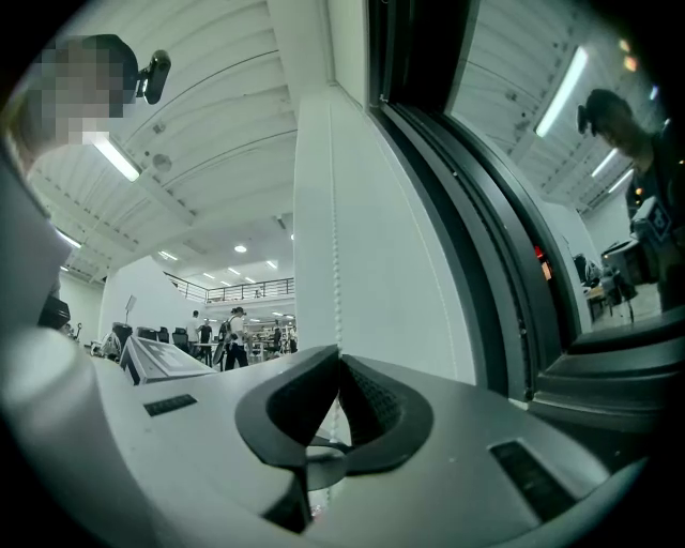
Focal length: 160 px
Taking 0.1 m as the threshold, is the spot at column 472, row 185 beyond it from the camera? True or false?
true
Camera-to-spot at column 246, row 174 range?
1.31 m
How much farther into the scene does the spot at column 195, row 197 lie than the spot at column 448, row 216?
1.15 m
